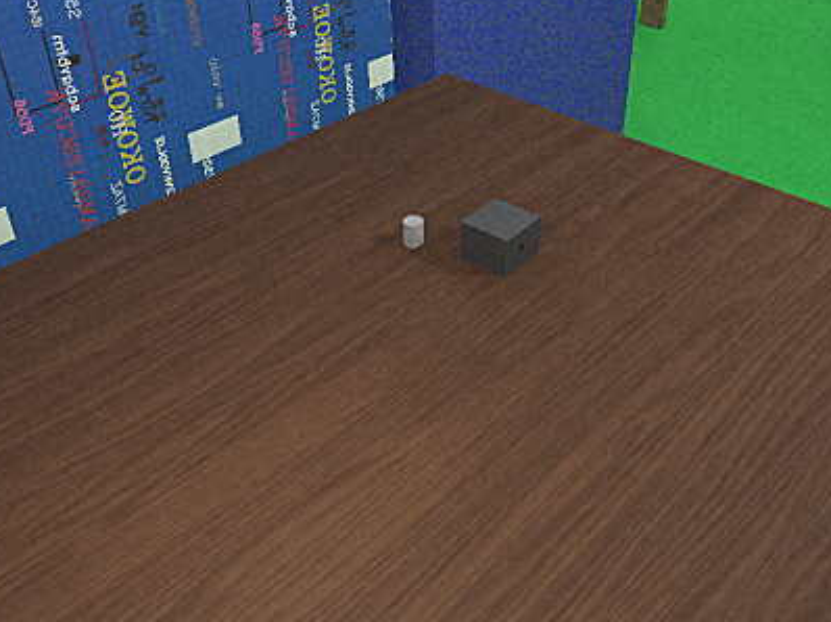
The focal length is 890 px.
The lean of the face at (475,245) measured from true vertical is 0 deg.
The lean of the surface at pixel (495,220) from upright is 90 deg.
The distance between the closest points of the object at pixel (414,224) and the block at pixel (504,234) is 49 millimetres.
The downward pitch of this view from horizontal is 38 deg.
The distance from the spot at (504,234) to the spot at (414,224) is 108 millimetres.
